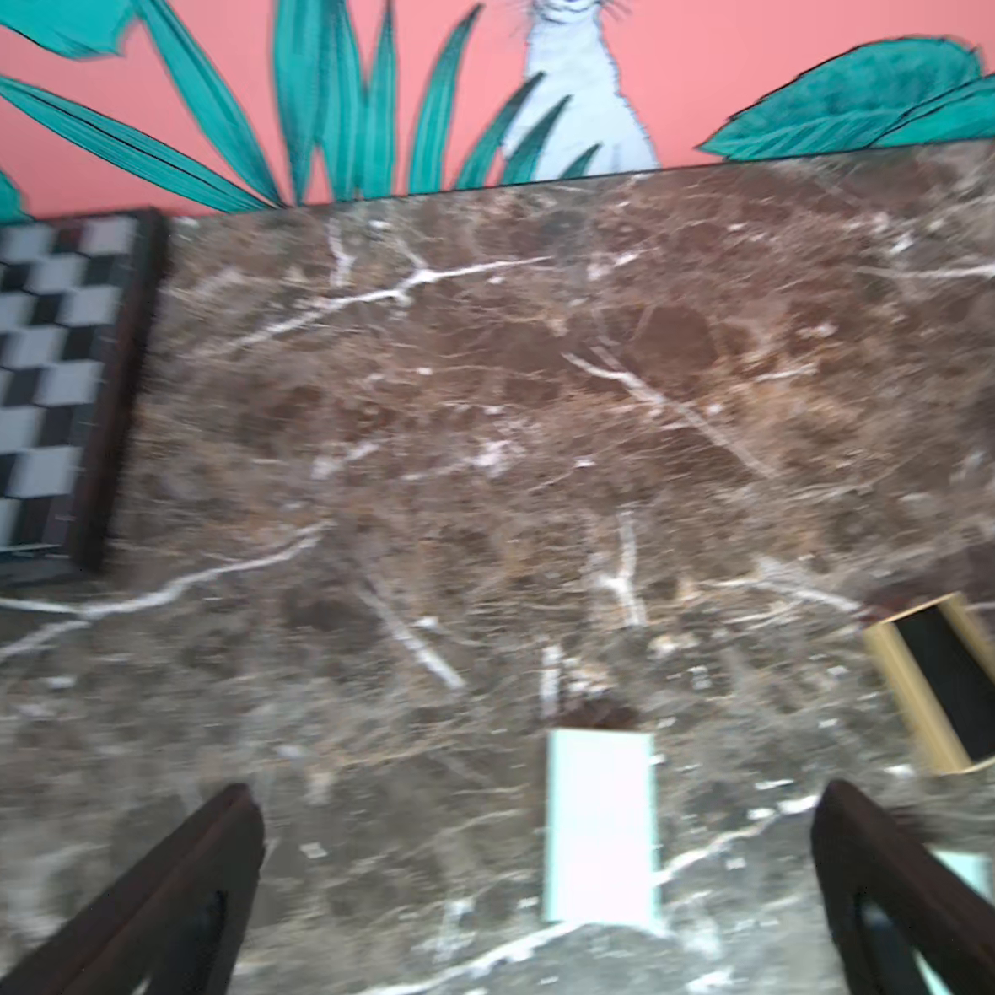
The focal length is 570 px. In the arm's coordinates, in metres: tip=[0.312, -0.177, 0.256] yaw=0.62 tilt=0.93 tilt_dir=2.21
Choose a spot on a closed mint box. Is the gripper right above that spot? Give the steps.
Closed mint box: pixel (599, 823)
Spot straight below the gripper: (546, 800)
Offset right in the image ≈ 0.026 m
Offset up in the image ≈ -0.010 m
Image right, in the arm's axes = (cos(yaw), sin(yaw)) = (cos(0.62), sin(0.62)) = (0.814, 0.581)
Image up, in the arm's axes = (-sin(yaw), cos(yaw)) = (-0.581, 0.814)
Move = offset right × image right + offset up × image up = 0.026 × (0.814, 0.581) + (-0.010) × (-0.581, 0.814) = (0.027, 0.007) m
Goal = tip + move = (0.312, -0.177) + (0.027, 0.007) = (0.339, -0.170) m
Distance to move = √(0.027² + 0.007²) = 0.028 m
Lined up (within 0.02 m)? 0.028 ≥ 0.02, so no
